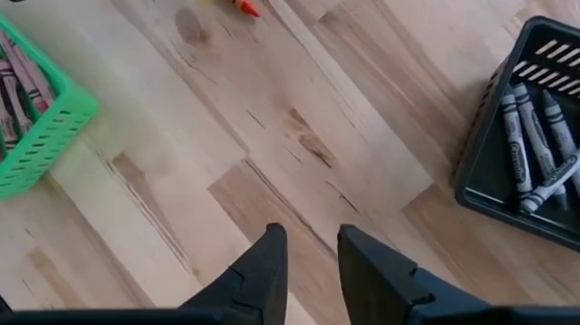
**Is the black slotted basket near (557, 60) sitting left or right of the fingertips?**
right

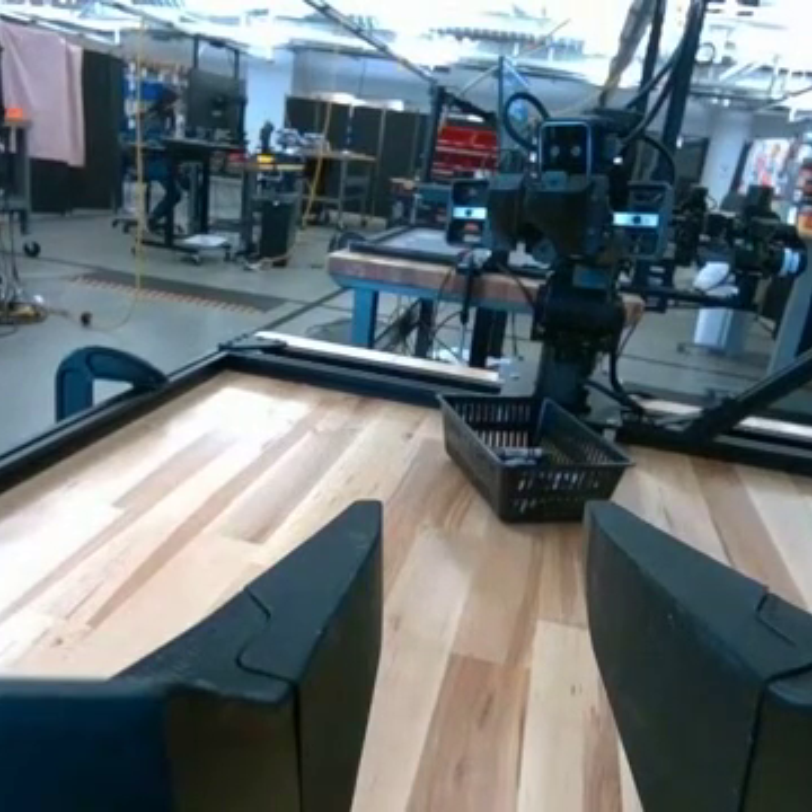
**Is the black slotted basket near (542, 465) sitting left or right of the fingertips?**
right

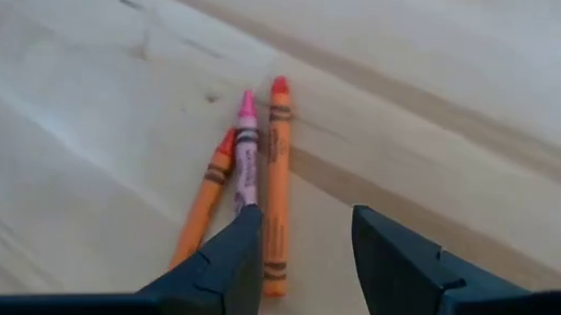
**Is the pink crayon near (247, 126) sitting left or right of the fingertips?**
left

